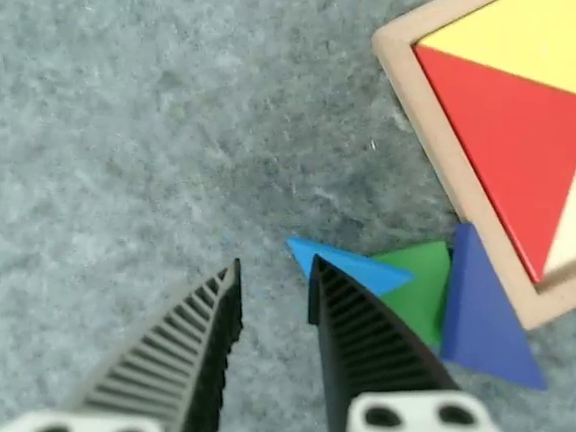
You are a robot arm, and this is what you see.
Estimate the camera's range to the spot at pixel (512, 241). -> about 16 cm
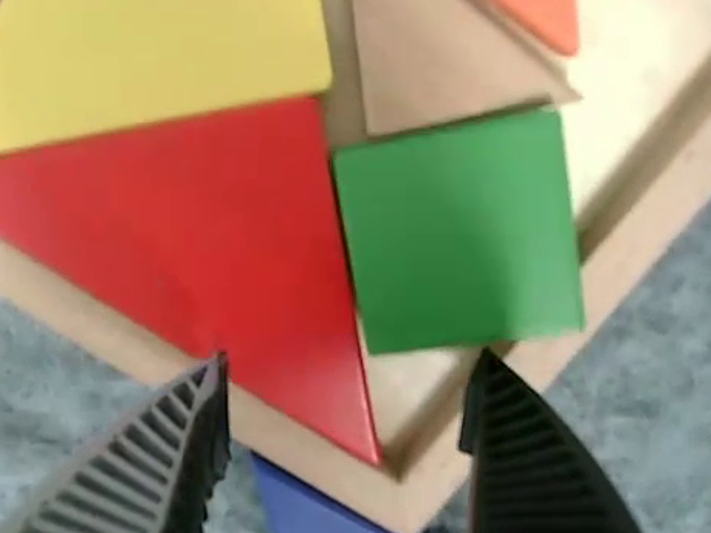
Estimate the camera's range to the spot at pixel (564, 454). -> about 10 cm
